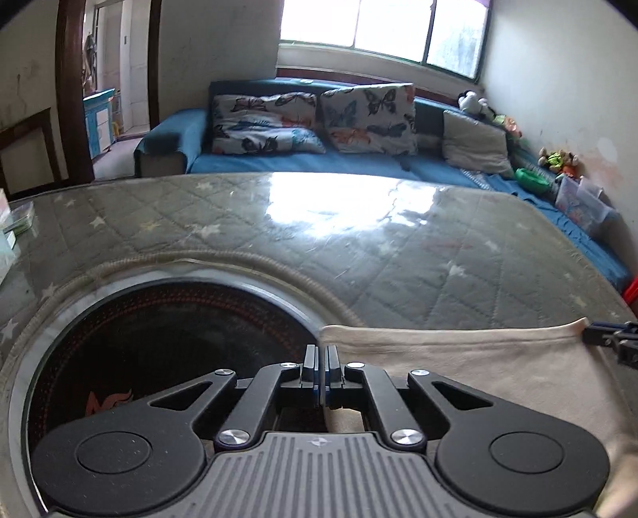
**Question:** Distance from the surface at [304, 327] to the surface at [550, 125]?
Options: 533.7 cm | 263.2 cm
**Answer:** 263.2 cm

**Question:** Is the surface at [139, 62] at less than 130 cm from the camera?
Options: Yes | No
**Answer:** No

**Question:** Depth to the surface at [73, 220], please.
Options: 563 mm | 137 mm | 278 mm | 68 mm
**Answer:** 278 mm

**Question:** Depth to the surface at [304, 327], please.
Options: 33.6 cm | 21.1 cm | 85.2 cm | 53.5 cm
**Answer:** 21.1 cm

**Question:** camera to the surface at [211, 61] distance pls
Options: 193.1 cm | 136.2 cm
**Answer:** 136.2 cm

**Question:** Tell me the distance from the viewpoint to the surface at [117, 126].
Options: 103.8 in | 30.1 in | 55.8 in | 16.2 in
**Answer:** 103.8 in

